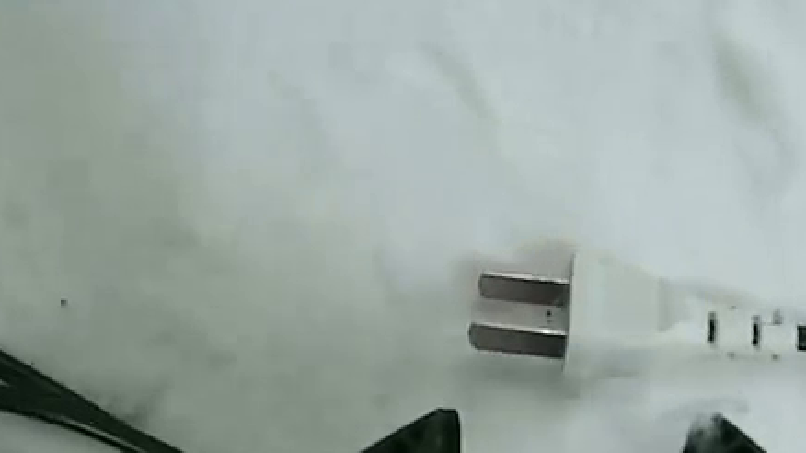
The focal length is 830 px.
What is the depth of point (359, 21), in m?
0.143
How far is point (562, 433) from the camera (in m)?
0.162
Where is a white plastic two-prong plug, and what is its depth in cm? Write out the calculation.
Location: (615, 317)
Endpoints: (478, 282), (730, 358)
Span in pixels = sqrt((730 - 478)^2 + (358 - 282)^2) = 263 px
Physical span: about 4.8 cm
Depth = focal length * physical span / span in pixels = 830 * 4.8 / 263 = 15.1 cm
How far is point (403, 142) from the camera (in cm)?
14.9
